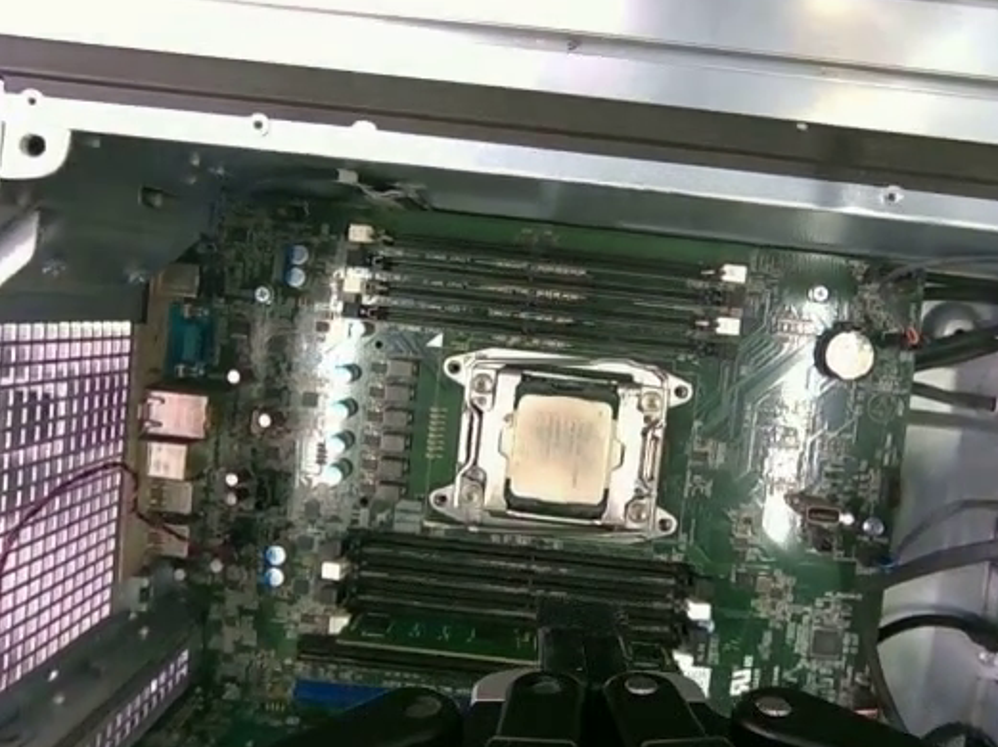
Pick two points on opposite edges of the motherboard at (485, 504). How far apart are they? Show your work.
Actual size: about 30.9 cm
Edges: (145, 483), (885, 530)
Apparent size = sqrt((885 - 145)^2 + (530 - 483)^2) = 741 px
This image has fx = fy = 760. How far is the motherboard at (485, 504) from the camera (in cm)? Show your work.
Distance from the camera = focal length * actual size / apparent size = 760 * 30.9 / 741 = 31.7 cm
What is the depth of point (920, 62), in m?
0.165
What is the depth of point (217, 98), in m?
0.166
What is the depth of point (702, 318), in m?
0.316
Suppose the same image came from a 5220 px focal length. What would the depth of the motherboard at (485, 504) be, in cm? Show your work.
Distance from the camera = focal length * actual size / apparent size = 5220 * 30.9 / 741 = 217.7 cm
